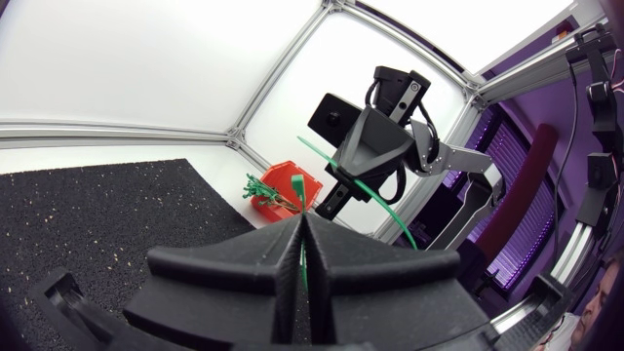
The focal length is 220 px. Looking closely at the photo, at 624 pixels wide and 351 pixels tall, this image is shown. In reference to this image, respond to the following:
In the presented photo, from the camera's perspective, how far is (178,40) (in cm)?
41.5

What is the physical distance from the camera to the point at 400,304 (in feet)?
0.111

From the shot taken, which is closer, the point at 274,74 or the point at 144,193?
the point at 144,193

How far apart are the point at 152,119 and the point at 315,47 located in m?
0.660

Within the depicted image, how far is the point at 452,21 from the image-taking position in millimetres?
461

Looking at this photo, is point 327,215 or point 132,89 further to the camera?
point 132,89

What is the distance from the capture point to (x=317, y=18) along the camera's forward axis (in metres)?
0.789

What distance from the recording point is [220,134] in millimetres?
825

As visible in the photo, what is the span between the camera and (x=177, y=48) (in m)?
0.429

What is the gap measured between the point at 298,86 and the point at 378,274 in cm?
86.6

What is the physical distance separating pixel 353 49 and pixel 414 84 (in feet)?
2.400

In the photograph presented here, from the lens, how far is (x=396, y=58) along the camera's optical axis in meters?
0.745

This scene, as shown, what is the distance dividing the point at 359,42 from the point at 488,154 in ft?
7.969

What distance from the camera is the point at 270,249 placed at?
0.180 feet

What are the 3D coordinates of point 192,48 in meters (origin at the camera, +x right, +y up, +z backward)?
(-0.284, 0.286, -0.469)

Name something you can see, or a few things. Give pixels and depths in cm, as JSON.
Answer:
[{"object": "red box", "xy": [283, 187], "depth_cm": 74.3}]

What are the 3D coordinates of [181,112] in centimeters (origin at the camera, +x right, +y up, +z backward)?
(-36.6, 14.1, -59.0)

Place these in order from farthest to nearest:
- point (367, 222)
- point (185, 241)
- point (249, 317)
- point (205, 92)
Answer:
point (367, 222)
point (205, 92)
point (185, 241)
point (249, 317)
